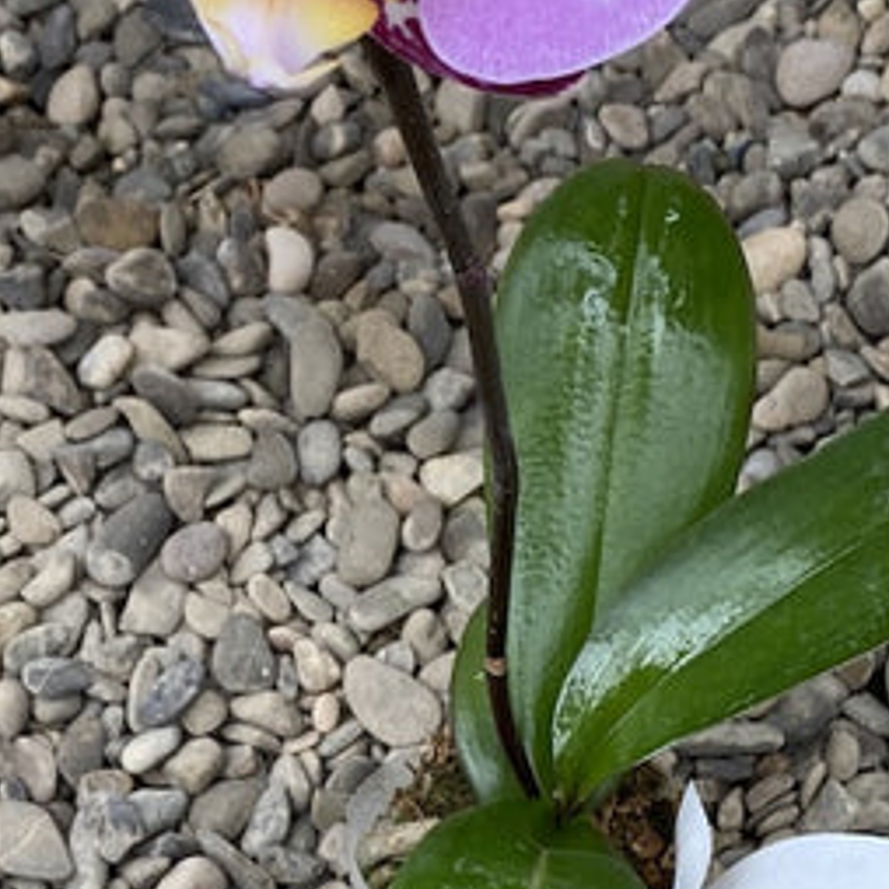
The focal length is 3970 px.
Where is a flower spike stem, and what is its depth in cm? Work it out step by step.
Position in the image: (481, 369)
Opposite edges: (376, 40), (537, 796)
Size in the image = sqrt((537 - 376)**2 + (796 - 40)**2) = 773 px
Real size ~ 11.2 cm
Depth = focal length * real size / size in the image = 3970 * 11.2 / 773 = 57.5 cm
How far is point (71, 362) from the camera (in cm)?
81.4
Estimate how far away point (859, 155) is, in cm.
82.9
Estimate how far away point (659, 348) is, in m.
0.70
